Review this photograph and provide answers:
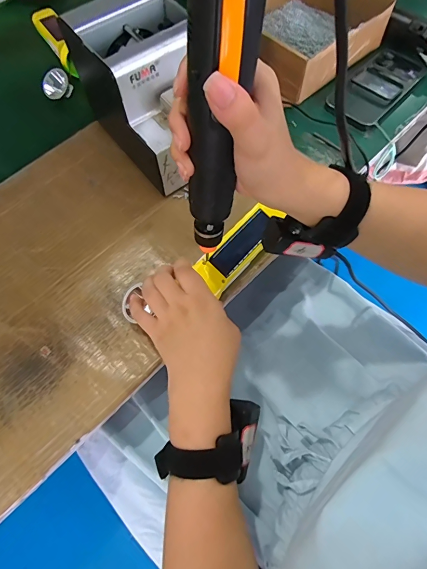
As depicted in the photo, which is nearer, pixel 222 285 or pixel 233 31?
pixel 233 31

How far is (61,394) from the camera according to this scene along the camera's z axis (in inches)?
14.30

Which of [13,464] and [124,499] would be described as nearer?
[13,464]

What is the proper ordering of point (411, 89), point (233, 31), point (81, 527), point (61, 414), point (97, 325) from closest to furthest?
point (233, 31) < point (61, 414) < point (97, 325) < point (411, 89) < point (81, 527)

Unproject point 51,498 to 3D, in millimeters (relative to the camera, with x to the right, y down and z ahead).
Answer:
(-565, 747, 1219)

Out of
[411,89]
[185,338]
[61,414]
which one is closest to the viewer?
[185,338]

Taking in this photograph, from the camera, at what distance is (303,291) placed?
537 millimetres

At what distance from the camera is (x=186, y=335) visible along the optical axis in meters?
0.317

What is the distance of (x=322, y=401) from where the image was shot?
384 mm

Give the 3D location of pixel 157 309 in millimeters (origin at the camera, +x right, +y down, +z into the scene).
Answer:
(-54, 24, 337)

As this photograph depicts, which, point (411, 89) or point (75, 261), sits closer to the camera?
point (75, 261)

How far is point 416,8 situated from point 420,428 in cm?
75.2

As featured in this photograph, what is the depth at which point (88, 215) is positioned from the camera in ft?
1.469

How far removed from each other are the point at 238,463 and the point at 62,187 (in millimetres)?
396

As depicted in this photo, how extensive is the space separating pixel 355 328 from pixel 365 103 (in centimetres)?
32.3

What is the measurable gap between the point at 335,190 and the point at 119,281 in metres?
0.257

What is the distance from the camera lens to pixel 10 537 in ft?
3.614

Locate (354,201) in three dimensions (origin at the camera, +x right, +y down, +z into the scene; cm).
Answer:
(11.5, -6.7, 28.4)

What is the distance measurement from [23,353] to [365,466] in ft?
1.137

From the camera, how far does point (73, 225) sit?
0.442 m

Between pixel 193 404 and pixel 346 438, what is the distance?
13.1cm

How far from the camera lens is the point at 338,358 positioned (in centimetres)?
41.9

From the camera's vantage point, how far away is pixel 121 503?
0.419 meters
